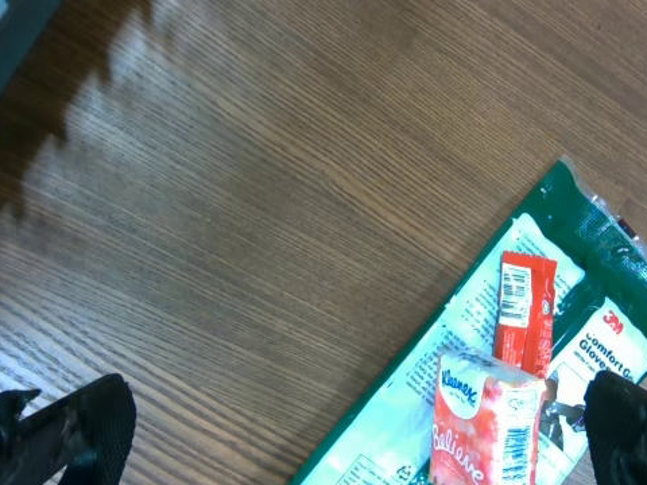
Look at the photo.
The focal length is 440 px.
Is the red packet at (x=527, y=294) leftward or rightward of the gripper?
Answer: right
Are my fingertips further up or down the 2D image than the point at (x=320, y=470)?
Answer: up
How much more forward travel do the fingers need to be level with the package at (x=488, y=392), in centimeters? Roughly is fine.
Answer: 7 centimeters
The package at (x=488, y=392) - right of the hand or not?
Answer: yes
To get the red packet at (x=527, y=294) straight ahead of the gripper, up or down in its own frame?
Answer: down
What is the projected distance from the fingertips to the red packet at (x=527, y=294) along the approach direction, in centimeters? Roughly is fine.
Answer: 12 centimeters
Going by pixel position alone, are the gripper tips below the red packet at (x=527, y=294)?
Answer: yes
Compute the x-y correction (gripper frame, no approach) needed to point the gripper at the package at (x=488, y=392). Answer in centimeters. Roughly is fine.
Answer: 5 centimeters to the right, 7 centimeters down
